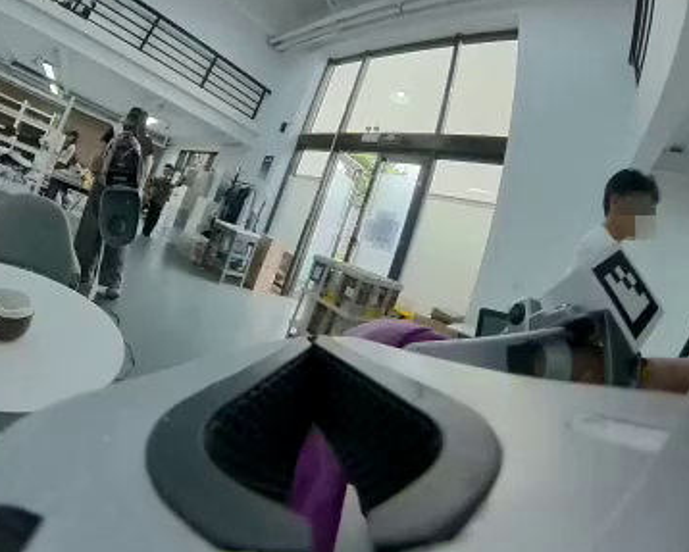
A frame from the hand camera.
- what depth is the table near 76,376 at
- approx. 15.2 in
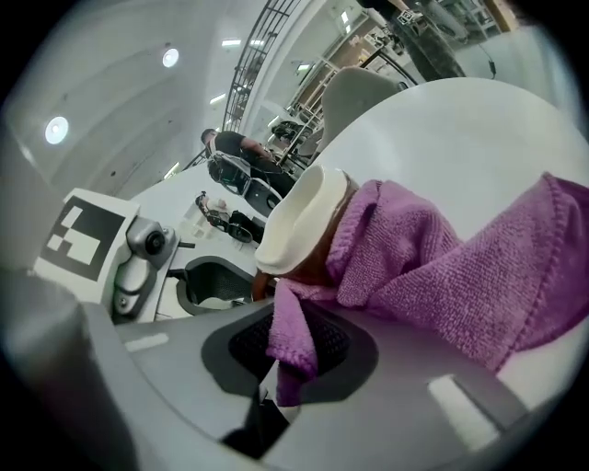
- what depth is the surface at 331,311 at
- approx. 3.2 in
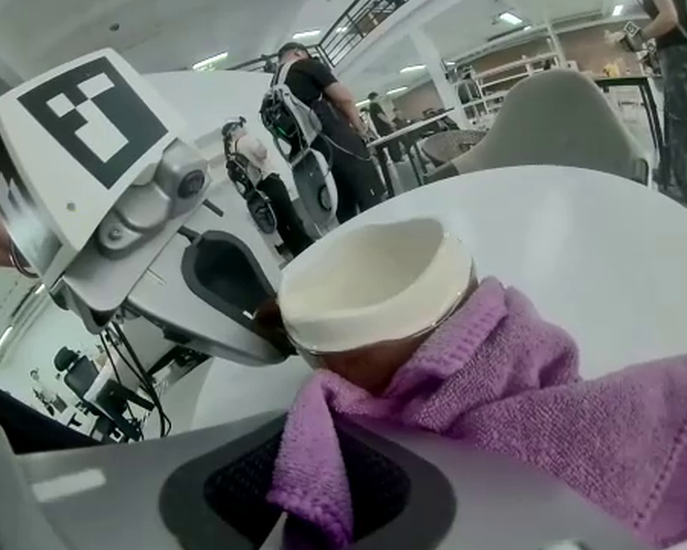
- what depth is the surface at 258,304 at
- approx. 6.3 in
